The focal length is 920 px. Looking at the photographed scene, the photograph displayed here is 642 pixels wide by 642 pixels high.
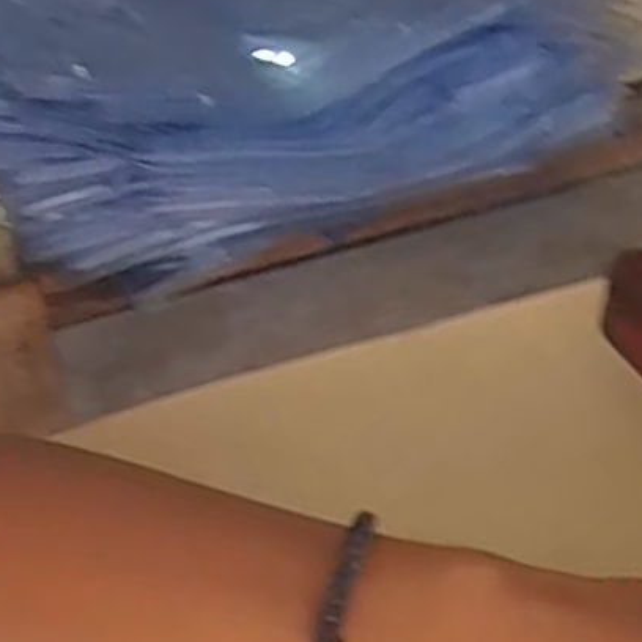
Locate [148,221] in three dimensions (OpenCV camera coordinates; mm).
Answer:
(-74, -43, 398)

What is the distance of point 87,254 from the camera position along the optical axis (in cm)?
39.9

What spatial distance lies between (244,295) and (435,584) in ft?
0.66

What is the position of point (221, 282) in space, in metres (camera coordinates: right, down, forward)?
(-0.045, -0.018, 0.418)

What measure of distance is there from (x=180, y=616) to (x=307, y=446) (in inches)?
4.66

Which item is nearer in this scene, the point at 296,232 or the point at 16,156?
the point at 16,156

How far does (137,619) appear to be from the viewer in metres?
0.26

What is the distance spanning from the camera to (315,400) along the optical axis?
0.36 meters

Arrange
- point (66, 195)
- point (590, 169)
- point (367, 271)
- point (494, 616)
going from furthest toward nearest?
point (590, 169) > point (367, 271) > point (66, 195) > point (494, 616)

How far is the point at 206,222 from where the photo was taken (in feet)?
1.35

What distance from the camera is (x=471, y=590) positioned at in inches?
9.19

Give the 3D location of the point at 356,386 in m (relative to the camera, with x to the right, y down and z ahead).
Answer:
(0.014, 0.025, 0.362)

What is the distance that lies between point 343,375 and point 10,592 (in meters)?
0.15

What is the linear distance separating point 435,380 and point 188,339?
10.5cm

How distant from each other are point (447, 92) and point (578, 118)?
68 mm

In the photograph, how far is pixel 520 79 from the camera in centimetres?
42.8

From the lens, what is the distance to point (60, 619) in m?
0.26

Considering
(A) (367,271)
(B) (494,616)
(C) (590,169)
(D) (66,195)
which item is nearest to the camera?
(B) (494,616)

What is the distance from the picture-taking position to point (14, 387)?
37.2 centimetres

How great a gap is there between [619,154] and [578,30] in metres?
0.08

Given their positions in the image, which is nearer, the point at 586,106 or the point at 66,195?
the point at 66,195

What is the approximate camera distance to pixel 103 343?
15.33 inches
